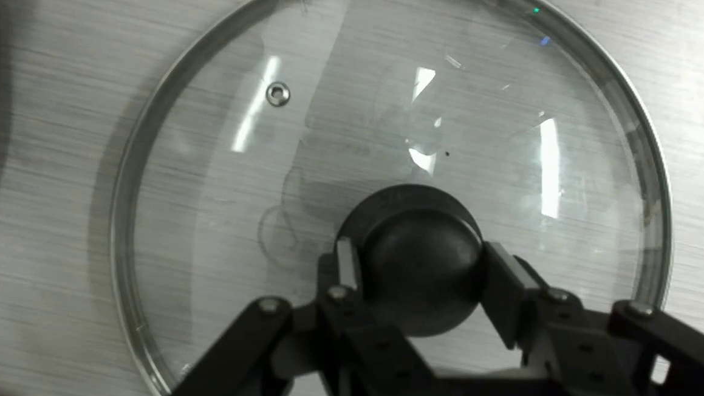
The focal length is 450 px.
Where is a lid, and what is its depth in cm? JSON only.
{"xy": [335, 99], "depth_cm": 20.4}
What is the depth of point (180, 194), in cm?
20.5
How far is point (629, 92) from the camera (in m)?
0.202
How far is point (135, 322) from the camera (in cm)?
21.0
